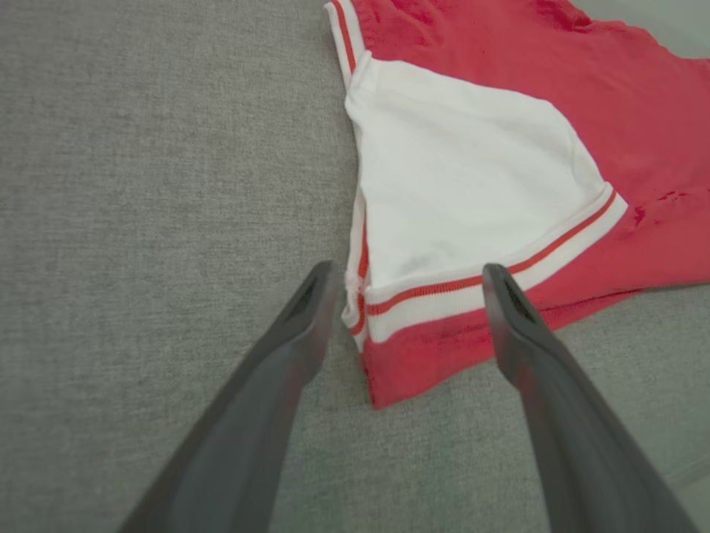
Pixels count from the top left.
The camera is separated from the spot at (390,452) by 13 cm.
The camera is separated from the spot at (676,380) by 17 cm.
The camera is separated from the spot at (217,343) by 12 cm.
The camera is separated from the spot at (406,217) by 14 cm.
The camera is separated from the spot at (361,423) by 13 cm.
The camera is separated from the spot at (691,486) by 16 cm.
